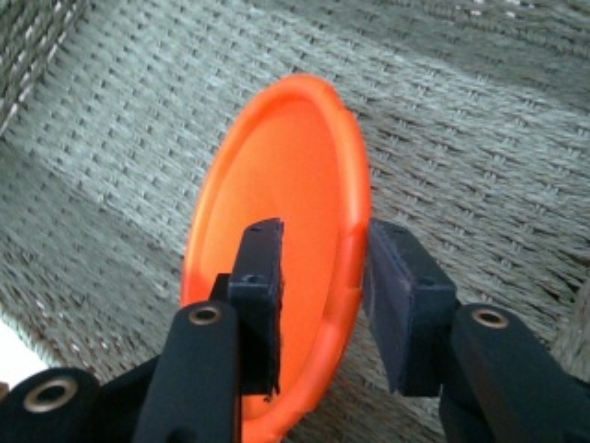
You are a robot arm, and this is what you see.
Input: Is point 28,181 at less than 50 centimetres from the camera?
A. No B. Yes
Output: B.
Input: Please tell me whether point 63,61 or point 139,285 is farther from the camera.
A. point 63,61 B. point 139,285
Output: A.
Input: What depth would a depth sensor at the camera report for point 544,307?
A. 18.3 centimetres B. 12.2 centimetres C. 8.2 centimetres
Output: A.
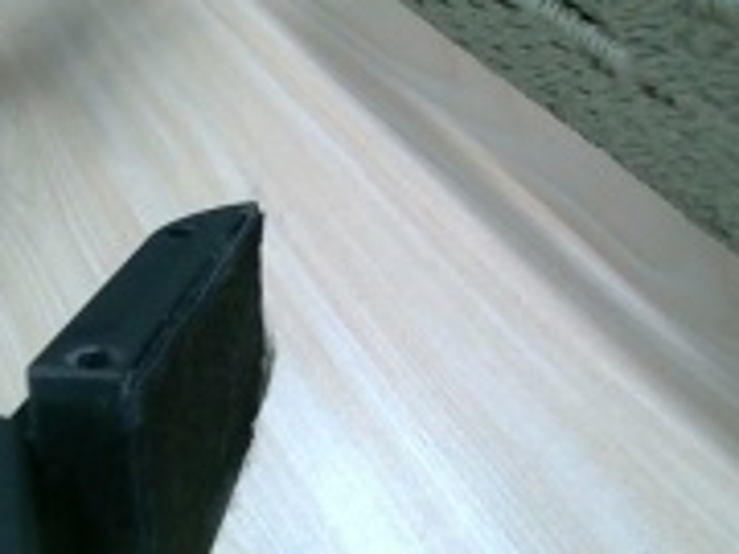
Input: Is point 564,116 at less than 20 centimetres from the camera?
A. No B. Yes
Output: A.
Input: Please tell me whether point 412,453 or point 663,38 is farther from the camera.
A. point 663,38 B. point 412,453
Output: B.
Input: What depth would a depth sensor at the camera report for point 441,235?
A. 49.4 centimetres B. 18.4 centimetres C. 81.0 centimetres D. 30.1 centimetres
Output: D.
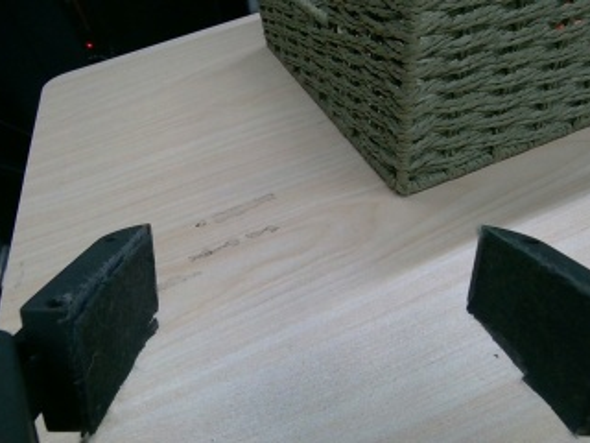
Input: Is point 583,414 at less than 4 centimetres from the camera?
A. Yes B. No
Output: B.
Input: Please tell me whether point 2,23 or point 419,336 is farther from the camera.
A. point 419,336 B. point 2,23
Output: B.
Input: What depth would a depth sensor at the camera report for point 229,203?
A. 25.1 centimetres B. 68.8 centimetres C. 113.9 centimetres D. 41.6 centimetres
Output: A.
